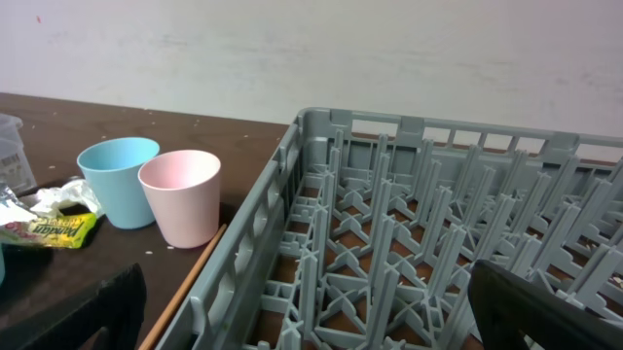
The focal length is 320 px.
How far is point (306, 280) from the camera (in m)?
0.22
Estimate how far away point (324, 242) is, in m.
0.27
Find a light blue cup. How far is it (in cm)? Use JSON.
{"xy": [111, 160], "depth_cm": 34.7}
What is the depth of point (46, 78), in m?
0.70
